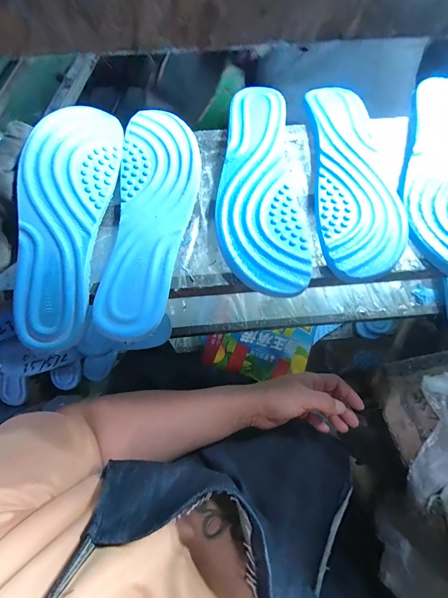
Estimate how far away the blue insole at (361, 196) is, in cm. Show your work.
Opposite edges: (342, 87), (370, 279)
Actual size ≈ 20.3 cm
Size in pixels = √((370 − 342)² + (279 − 87)²) = 194 px
Focal length ≈ 270 px
Distance from the camera = focal length × actual size ÷ size in pixels = 270 × 20.3 ÷ 194 = 28.3 cm
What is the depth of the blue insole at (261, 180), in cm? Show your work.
Opposite edges: (243, 88), (282, 297)
Actual size ≈ 21.9 cm
Size in pixels = √((282 − 243)² + (297 − 88)²) = 213 px
Distance from the camera = focal length × actual size ÷ size in pixels = 270 × 21.9 ÷ 213 = 27.8 cm
